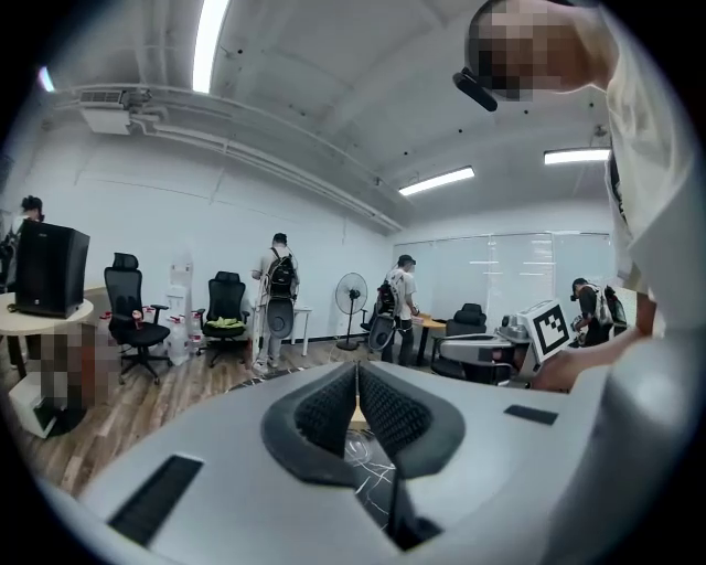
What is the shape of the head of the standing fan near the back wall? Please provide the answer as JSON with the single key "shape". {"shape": "round"}
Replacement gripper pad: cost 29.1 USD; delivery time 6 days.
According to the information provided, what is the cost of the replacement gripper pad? The replacement gripper pad costs 29.1 USD.
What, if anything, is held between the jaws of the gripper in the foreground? The gripper does not appear to be holding anything.
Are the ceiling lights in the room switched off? No, they are on.
Tell me how far into the scene the floor fan at 351,305 sits, measured from the camera. Measure in m. 3.08
